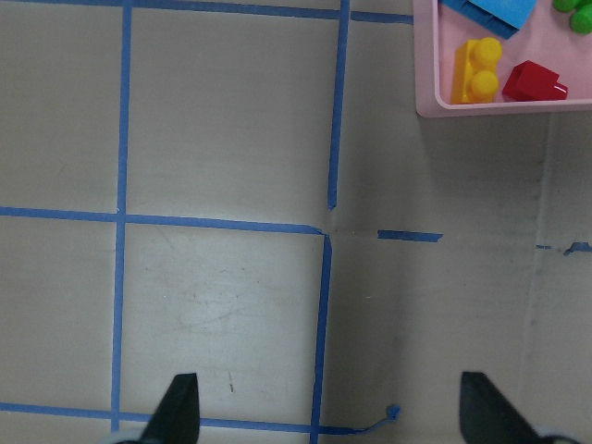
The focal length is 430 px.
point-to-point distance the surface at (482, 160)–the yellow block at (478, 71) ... 10 centimetres
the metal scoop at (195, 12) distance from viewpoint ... Not in this picture
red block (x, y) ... (536, 81)
